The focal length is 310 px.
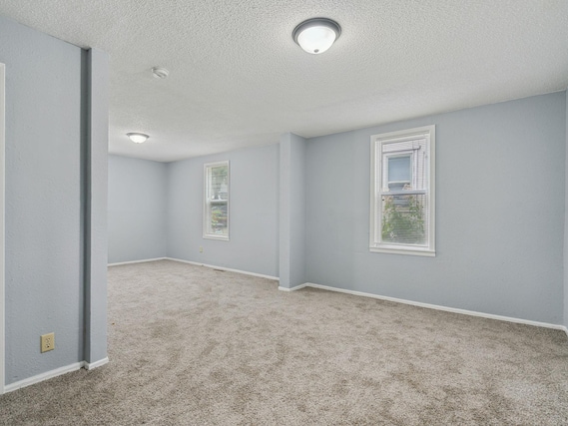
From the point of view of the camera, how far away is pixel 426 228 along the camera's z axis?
401 centimetres

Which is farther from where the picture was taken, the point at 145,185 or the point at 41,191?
the point at 145,185

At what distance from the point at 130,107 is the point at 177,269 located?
11.4 ft

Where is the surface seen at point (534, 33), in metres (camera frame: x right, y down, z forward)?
(1.71, -1.23, 2.20)

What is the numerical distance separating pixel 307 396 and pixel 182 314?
199cm

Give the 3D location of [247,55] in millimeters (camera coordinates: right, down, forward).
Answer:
(-295, -1246, 2437)

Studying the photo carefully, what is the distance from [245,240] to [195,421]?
4.25m

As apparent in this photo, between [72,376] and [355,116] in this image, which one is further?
[355,116]

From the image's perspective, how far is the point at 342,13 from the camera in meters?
1.95

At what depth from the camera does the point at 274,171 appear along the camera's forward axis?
216 inches

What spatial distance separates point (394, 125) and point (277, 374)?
11.2ft

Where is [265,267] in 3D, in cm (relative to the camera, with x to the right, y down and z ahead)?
(-35, 100, 561)

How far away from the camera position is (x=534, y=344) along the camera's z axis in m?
2.86

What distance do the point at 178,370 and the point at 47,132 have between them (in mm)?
1952

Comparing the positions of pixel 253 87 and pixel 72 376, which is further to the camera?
pixel 253 87

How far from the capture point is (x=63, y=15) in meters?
1.91

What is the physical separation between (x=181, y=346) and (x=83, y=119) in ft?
6.63

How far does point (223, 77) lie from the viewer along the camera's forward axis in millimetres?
2825

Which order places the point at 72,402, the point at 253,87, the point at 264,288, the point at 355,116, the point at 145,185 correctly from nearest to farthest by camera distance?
the point at 72,402
the point at 253,87
the point at 355,116
the point at 264,288
the point at 145,185

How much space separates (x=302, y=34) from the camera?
6.80 feet

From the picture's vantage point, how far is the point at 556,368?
2433 millimetres

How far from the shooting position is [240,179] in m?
6.00

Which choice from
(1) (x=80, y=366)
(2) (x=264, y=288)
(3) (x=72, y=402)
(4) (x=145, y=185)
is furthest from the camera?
(4) (x=145, y=185)
